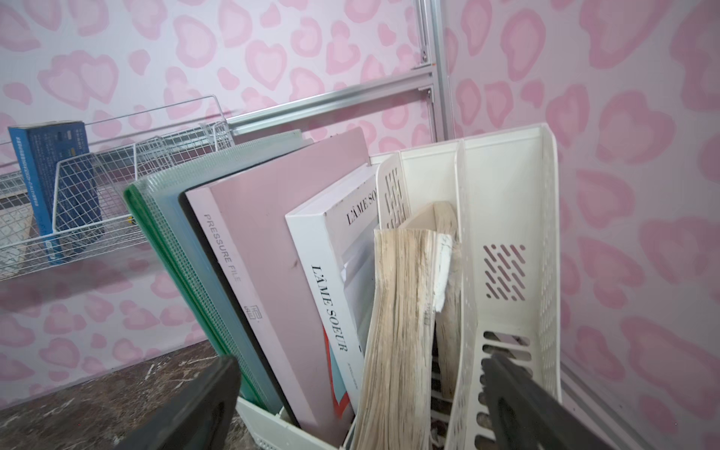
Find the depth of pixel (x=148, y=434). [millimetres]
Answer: That's 60 millimetres.
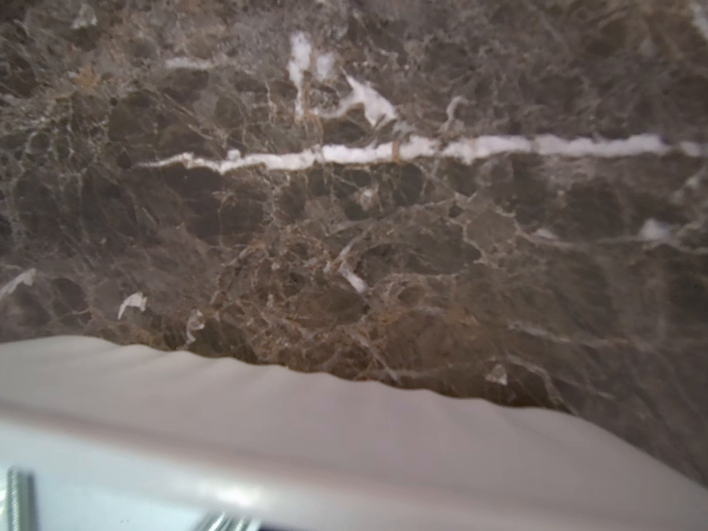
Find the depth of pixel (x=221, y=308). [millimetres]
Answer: That's 104 millimetres.
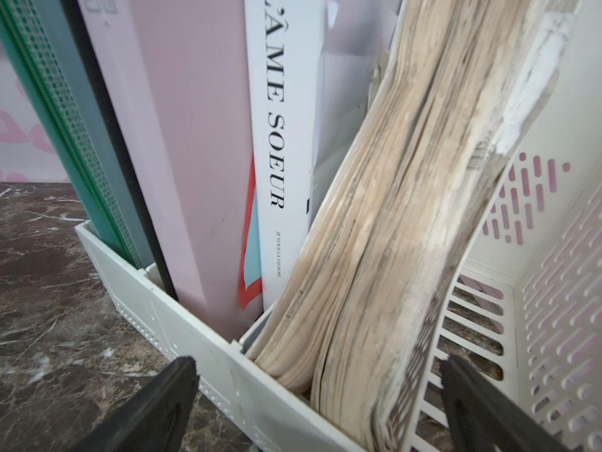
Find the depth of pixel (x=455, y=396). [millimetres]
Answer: That's 83 millimetres.
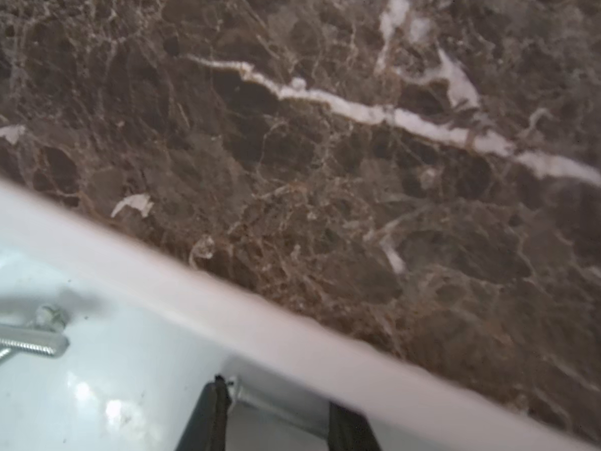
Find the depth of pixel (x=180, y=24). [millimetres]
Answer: That's 105 millimetres.
